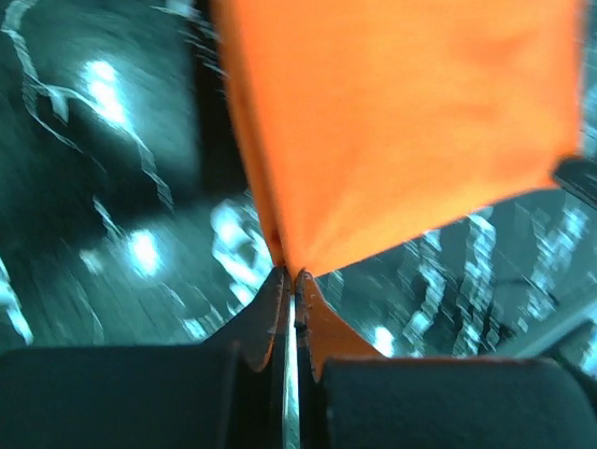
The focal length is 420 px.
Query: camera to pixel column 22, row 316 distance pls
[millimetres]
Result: 152 millimetres
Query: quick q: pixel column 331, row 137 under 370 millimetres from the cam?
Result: Yes
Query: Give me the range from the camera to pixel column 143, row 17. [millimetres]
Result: 142 millimetres
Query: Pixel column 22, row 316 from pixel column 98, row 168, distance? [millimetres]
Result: 61 millimetres
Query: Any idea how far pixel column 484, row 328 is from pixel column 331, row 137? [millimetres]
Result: 273 millimetres
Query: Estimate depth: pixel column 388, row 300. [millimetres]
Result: 270 millimetres
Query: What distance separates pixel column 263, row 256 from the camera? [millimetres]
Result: 203 millimetres
